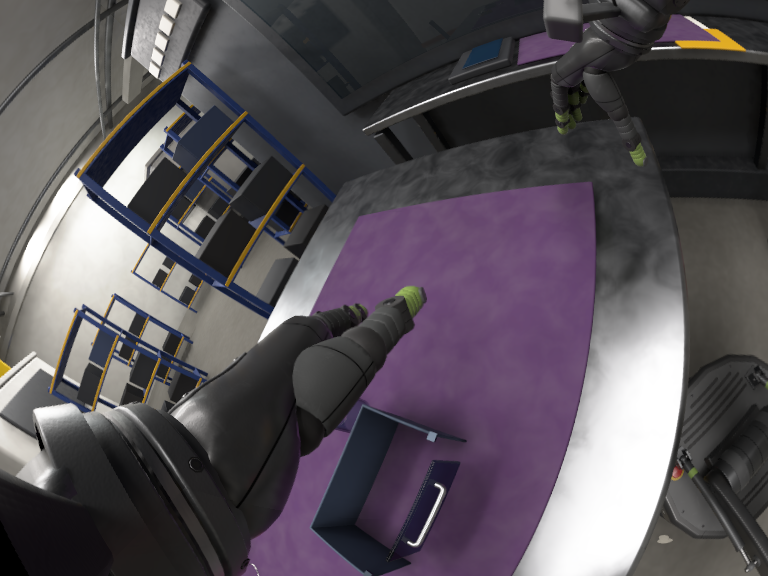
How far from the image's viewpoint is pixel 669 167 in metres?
0.777

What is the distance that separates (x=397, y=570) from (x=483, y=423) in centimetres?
21.2

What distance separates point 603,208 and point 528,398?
281mm

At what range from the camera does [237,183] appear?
248.7 centimetres

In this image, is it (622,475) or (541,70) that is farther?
(541,70)

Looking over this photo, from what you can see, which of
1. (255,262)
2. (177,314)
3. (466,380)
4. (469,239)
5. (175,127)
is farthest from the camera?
(177,314)

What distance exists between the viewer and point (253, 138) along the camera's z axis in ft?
6.209

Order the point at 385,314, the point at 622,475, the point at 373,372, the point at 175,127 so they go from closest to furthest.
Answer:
the point at 373,372 < the point at 385,314 < the point at 622,475 < the point at 175,127

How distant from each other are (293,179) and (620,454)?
1.982 metres

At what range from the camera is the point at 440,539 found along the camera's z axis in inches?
9.21

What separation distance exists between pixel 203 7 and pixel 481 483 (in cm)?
205.3

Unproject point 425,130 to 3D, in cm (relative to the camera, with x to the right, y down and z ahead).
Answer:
(20.5, -77.6, 129.8)

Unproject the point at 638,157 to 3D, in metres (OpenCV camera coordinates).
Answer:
(0.253, -0.130, 0.194)

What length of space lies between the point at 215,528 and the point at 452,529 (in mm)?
305

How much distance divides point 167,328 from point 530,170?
487.8 centimetres

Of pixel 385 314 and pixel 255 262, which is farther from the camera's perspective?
pixel 255 262

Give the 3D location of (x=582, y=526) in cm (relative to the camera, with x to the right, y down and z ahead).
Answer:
(18.9, 22.7, 16.7)

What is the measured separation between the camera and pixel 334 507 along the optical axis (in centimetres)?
27.5

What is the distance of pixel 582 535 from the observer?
0.161 metres

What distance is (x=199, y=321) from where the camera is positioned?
4.264 metres

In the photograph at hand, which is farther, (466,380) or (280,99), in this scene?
(280,99)

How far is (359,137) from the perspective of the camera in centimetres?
159.6

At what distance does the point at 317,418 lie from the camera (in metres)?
0.091
